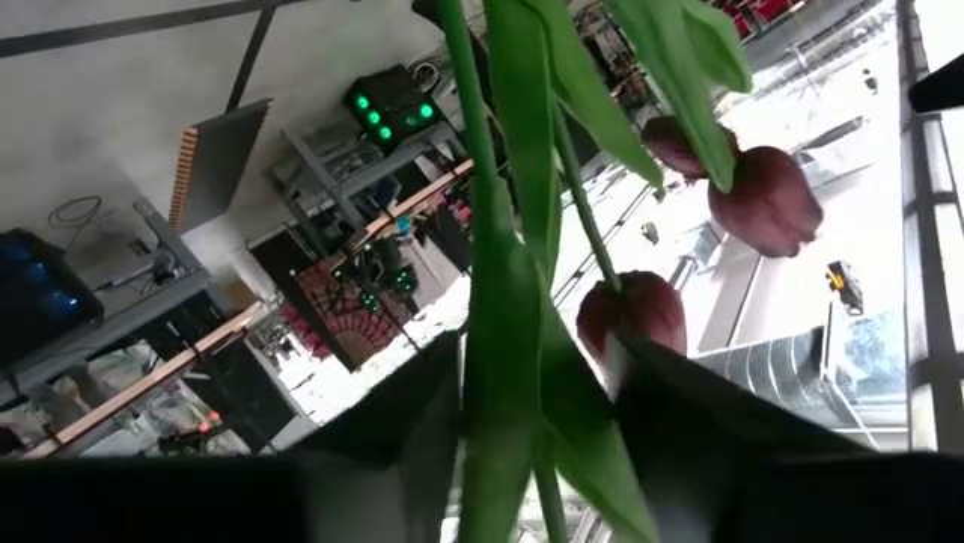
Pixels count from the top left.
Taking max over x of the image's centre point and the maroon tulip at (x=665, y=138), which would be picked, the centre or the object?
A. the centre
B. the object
B
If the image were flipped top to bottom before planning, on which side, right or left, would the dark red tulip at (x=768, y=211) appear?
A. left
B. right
B
